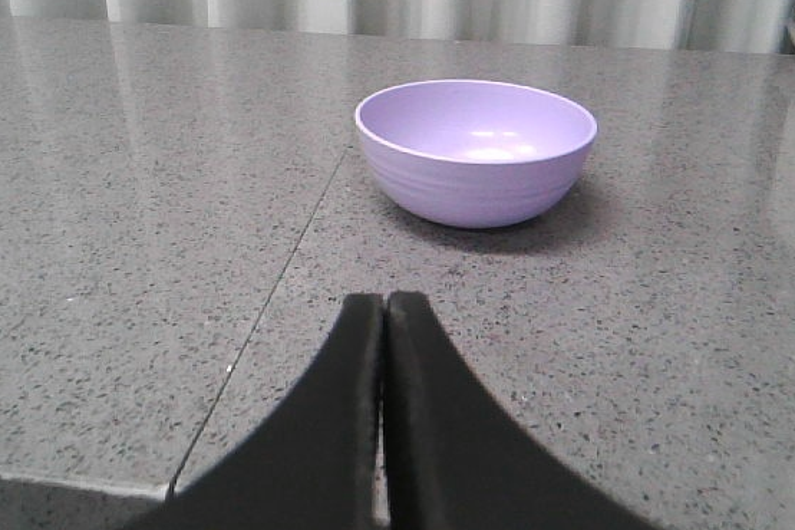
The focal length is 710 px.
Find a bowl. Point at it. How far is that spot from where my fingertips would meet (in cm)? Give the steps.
Where the fingertips would meet: pixel (384, 346), depth ≈ 12.0 cm
Bowl: pixel (517, 132), depth ≈ 44.7 cm
Ahead = object depth − fingertip depth = 44.7 − 12.0 = 32.7 cm
Right of the fingertips ≈ 8.3 cm
Down from the fingertips ≈ -5.2 cm
Distance = √(ahead² + right² + down²) = √(32.7² + 8.3² + (-5.2)²) = 34.1 cm
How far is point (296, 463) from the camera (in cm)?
7.0
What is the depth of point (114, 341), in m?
0.306
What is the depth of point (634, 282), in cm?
35.2
